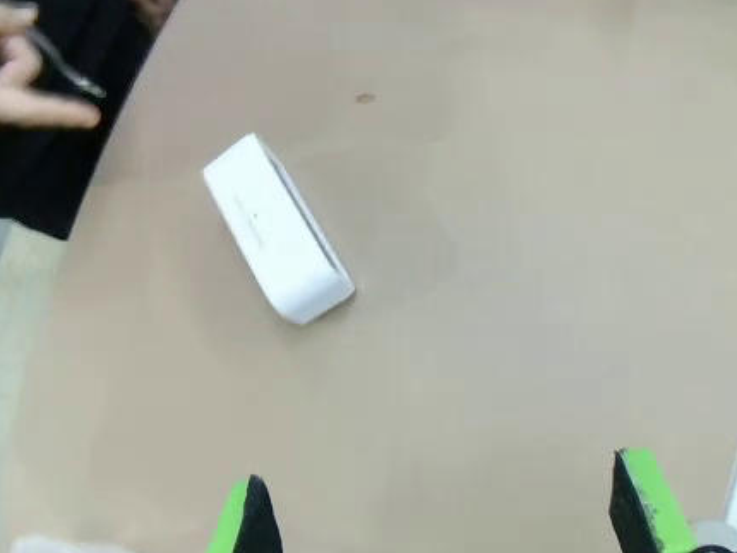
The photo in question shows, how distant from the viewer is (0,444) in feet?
5.046

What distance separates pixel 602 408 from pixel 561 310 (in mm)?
78

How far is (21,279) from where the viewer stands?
1646 mm

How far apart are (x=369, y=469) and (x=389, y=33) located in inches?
14.60

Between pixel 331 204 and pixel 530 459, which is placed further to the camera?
pixel 331 204

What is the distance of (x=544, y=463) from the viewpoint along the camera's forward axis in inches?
16.42

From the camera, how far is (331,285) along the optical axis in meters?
0.423

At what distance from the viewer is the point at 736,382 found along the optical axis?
1.314 feet

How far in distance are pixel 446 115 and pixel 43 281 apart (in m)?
1.516

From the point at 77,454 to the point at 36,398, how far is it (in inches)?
2.80

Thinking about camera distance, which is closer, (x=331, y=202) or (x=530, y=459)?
(x=530, y=459)

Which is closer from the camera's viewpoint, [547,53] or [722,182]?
[722,182]

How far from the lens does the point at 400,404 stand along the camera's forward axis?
1.469 ft

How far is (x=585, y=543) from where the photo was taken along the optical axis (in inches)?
15.64

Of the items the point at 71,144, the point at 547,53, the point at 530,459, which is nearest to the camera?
the point at 530,459

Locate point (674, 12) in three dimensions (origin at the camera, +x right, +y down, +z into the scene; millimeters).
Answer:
(273, -244, 481)

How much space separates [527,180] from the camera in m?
0.470

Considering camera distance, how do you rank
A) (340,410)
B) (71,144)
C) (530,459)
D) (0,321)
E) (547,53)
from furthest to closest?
1. (0,321)
2. (71,144)
3. (547,53)
4. (340,410)
5. (530,459)

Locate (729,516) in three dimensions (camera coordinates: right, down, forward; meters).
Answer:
(0.348, 0.231, 0.499)

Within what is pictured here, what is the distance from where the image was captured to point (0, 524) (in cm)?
49.3

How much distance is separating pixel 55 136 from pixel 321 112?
0.328m

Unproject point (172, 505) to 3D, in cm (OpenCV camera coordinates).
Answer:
(-16.1, 18.4, 46.4)

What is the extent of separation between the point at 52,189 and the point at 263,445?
444mm
